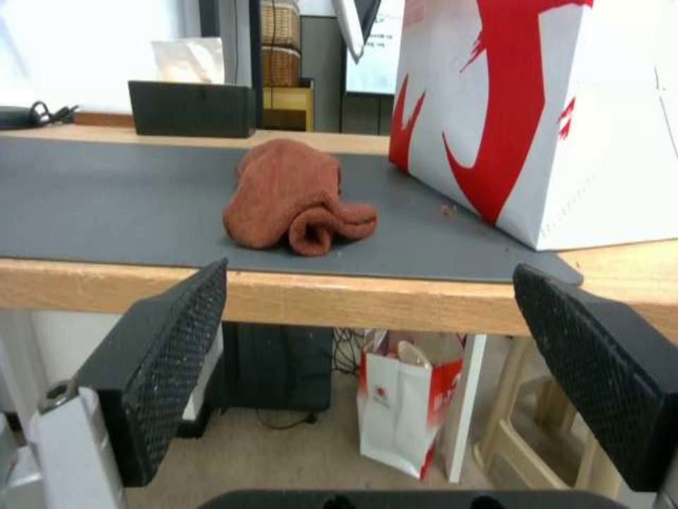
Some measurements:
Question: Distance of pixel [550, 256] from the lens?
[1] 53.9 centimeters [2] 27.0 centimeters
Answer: 2

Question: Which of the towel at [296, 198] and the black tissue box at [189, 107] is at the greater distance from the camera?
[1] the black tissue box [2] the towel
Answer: 1

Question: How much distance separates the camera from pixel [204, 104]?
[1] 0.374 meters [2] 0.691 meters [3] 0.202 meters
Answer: 2

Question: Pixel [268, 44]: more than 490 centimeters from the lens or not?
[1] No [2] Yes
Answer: 1

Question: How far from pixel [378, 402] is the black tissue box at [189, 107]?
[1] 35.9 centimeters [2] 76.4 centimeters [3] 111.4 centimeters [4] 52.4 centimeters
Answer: 2

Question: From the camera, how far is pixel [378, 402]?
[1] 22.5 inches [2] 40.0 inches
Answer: 2

